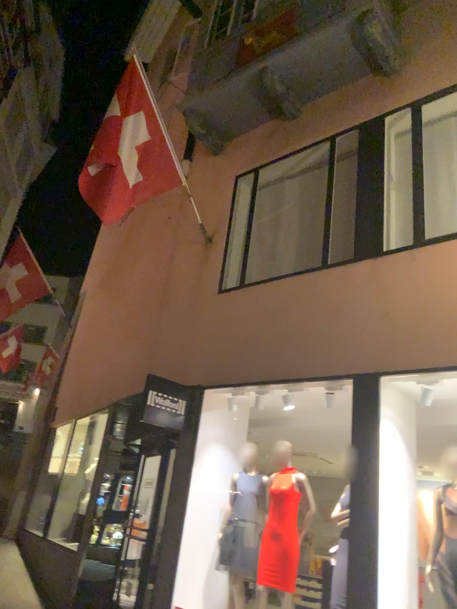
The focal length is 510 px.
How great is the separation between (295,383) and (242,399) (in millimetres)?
651

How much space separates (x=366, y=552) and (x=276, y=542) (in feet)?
3.25

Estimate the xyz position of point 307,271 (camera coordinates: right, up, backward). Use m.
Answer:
(0.78, 0.27, -4.99)

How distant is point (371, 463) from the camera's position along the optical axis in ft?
12.6

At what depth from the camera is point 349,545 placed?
366 centimetres

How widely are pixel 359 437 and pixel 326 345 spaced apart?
864mm

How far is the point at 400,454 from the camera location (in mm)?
4043

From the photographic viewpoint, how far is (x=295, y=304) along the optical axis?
15.9 feet

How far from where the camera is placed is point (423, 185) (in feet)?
14.7

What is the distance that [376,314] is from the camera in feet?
14.0

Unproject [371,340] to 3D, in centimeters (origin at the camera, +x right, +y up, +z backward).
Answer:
(120, -35, -422)

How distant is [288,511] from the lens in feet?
14.3

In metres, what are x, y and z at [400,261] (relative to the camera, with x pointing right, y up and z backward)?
(1.48, 0.31, -4.35)

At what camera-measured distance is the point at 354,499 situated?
3.77 meters

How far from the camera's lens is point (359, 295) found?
4.45m
